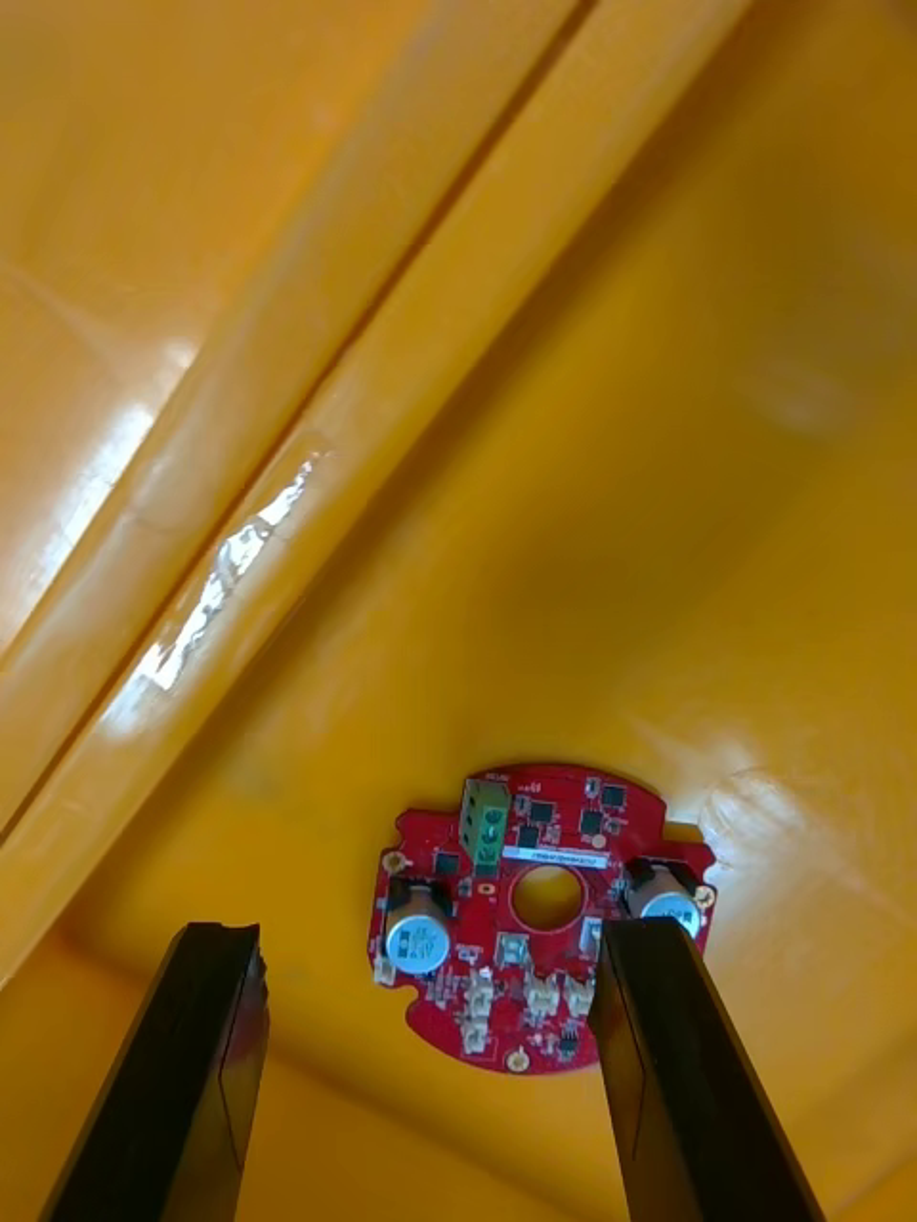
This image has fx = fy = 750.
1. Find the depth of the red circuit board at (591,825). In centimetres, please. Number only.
19.6
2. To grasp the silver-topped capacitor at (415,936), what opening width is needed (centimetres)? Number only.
1.5
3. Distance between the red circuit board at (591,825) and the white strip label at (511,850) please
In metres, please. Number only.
0.022
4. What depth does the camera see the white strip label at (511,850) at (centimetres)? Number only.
19.7
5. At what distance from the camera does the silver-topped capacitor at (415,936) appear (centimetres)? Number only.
18.2
